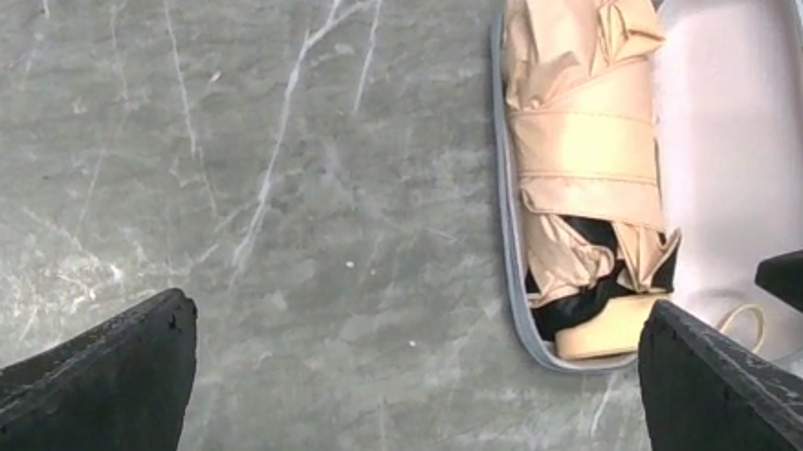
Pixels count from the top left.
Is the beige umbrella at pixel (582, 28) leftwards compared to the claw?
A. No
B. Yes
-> A
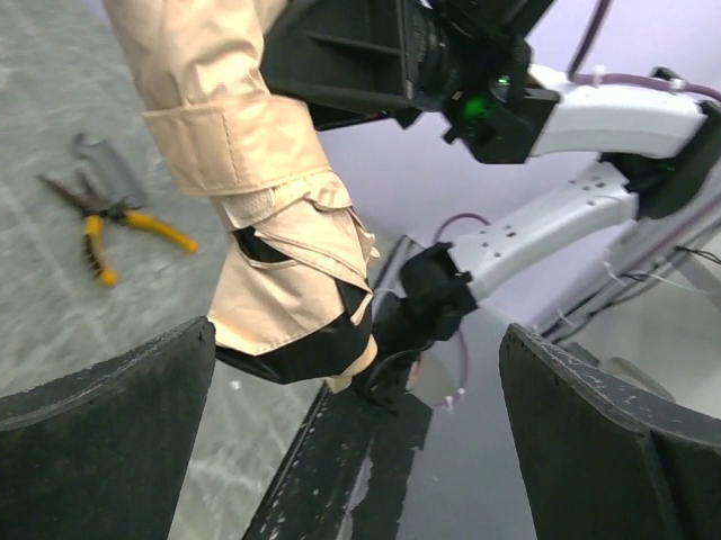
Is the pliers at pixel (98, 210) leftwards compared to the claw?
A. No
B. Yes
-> B
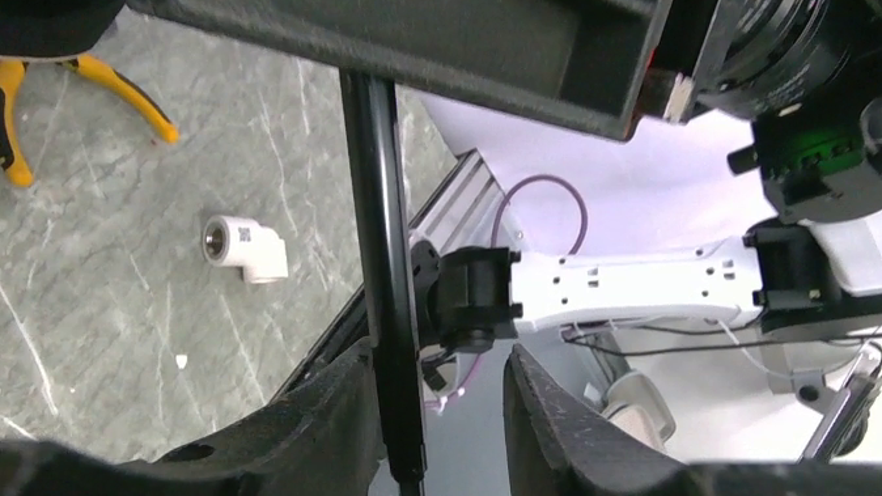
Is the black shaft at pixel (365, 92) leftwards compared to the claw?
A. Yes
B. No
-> A
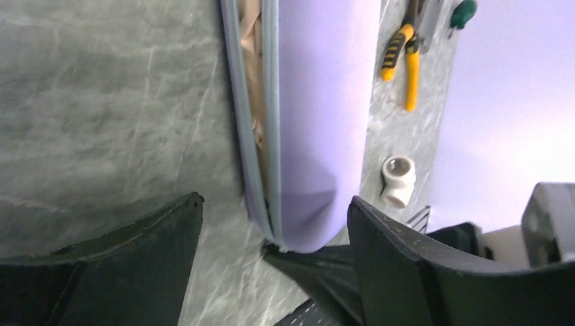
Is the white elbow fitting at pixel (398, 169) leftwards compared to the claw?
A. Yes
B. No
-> B
